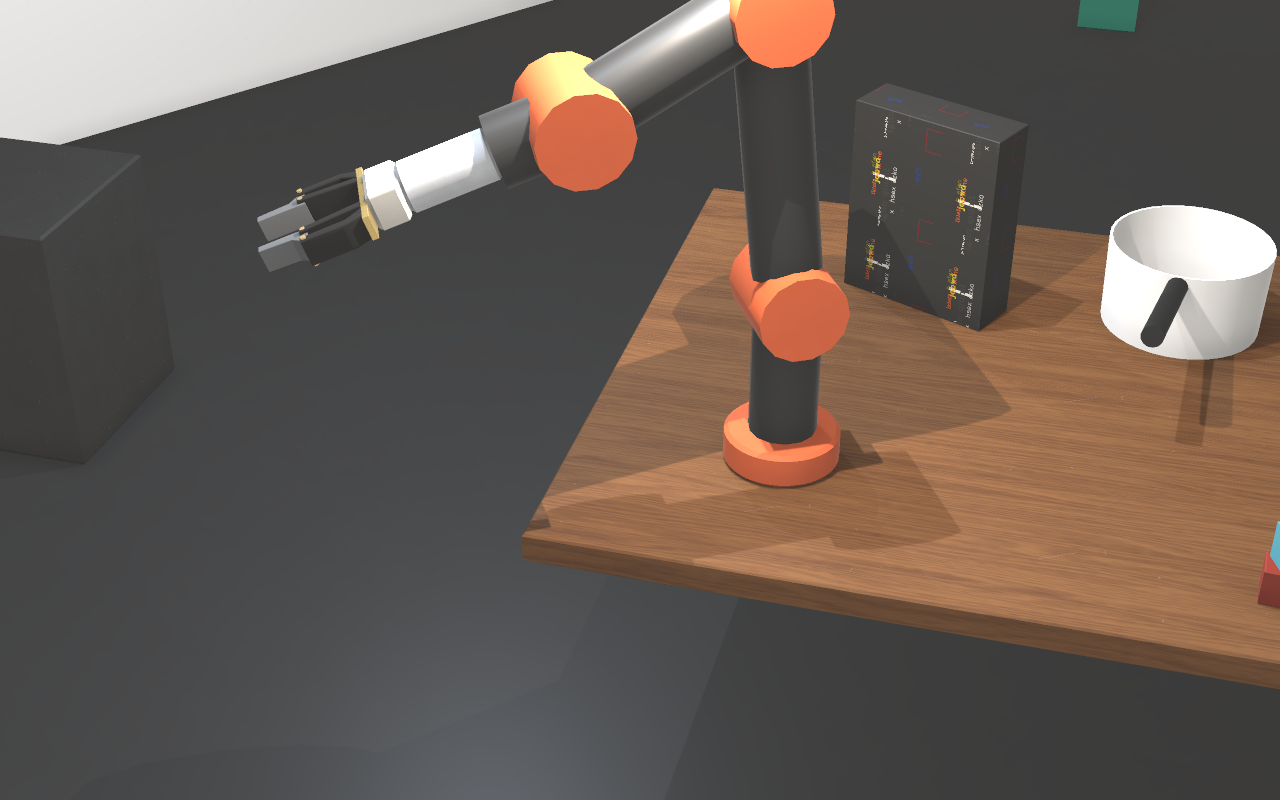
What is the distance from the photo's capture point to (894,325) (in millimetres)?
1994

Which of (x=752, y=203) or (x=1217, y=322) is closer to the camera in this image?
(x=752, y=203)

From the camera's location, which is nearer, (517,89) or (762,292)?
(517,89)

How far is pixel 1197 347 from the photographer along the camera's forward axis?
75.83 inches

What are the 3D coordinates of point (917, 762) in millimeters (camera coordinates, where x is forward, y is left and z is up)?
(2328, -347, -454)

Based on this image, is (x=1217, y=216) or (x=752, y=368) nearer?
(x=752, y=368)

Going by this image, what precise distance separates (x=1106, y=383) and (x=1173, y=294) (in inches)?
4.62

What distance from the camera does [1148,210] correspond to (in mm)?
2018

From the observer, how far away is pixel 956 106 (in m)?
1.940

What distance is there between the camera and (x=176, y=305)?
3.303m

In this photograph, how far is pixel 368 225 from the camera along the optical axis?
148.8 centimetres

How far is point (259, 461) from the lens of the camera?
2890 mm

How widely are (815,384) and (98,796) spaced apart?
1.115m

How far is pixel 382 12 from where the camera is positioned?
4268 millimetres

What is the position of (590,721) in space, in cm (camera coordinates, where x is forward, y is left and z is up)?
(239.1, 6.4, -41.3)

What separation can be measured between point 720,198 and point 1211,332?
620mm

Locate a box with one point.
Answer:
[934,204]

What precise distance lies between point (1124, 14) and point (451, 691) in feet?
8.898
